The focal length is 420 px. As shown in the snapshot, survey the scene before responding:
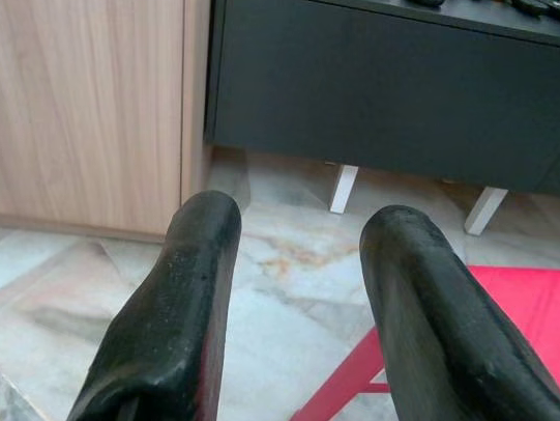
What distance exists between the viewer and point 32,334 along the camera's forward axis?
2.425 ft

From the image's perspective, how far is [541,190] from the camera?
3.283 ft

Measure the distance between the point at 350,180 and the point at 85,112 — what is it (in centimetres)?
66.4

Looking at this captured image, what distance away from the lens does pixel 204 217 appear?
8.8 cm

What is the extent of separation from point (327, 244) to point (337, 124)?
32.4 centimetres

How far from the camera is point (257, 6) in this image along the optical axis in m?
0.74

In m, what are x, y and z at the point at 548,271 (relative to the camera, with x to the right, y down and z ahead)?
(0.277, 0.063, 0.438)

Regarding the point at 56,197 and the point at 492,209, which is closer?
the point at 56,197

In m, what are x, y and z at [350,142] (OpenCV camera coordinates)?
(0.152, -0.148, 0.917)

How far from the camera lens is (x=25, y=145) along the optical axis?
0.72 meters

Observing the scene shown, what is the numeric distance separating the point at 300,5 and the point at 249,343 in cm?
63.6

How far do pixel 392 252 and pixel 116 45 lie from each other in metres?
0.64

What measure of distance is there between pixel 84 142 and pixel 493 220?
113.8 centimetres

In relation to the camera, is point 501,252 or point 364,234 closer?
point 364,234

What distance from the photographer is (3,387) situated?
0.66 m

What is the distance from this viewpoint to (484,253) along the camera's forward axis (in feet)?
3.78

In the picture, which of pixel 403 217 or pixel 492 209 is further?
pixel 492 209

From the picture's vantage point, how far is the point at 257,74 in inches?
32.12

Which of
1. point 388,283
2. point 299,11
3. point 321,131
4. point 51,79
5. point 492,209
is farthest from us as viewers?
point 492,209

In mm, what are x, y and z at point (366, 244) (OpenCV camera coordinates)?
(22, 8, 106)

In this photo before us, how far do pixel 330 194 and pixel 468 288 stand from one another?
117.1 centimetres

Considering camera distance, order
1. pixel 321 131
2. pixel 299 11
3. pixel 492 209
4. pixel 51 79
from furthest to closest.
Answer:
pixel 492 209
pixel 321 131
pixel 299 11
pixel 51 79

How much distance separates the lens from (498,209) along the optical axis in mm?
1317
